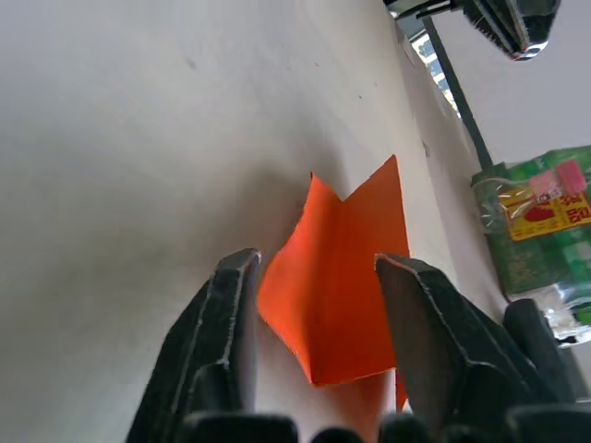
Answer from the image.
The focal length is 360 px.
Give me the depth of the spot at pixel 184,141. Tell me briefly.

It's about 11.9 cm away.

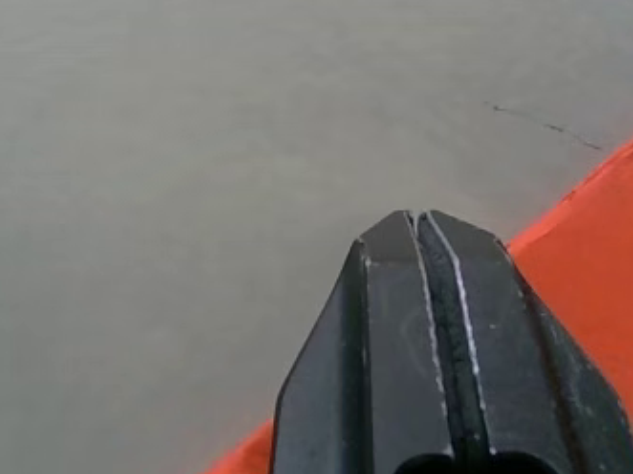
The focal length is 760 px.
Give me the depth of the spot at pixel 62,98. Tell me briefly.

It's about 11.4 cm away.

